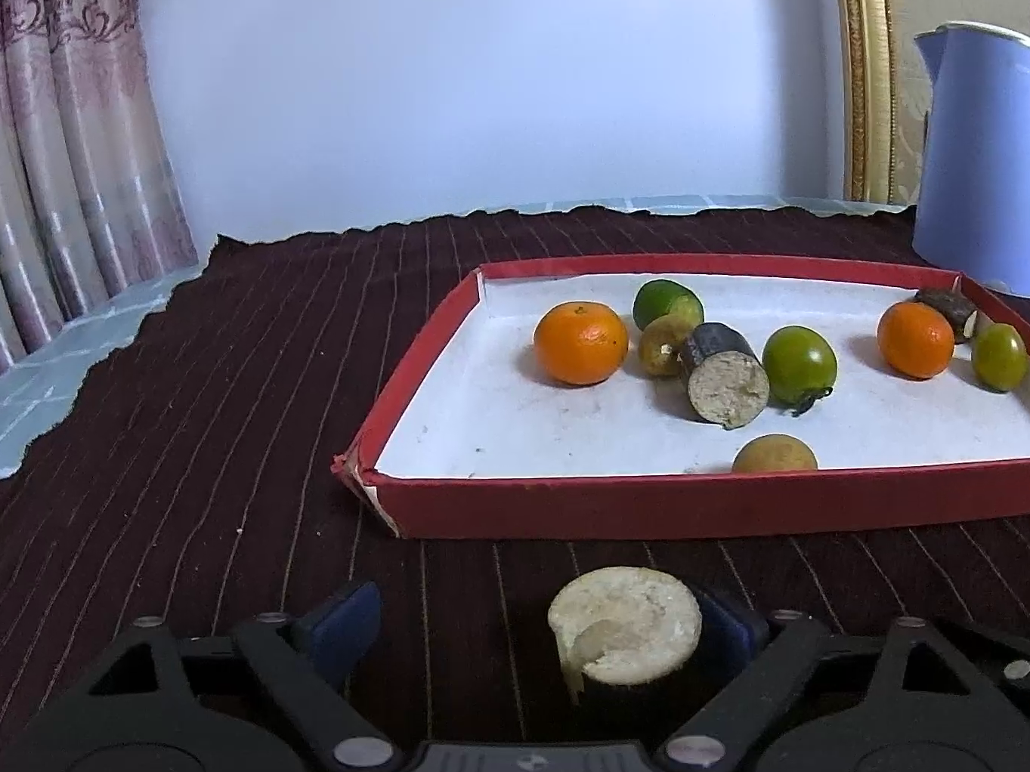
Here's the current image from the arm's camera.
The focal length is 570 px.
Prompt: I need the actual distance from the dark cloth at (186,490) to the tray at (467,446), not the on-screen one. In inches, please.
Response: about 5.3 inches

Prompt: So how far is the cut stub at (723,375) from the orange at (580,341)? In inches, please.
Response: about 2.5 inches

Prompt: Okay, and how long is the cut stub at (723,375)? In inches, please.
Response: about 1.7 inches

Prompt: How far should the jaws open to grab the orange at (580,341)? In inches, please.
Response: about 1.7 inches

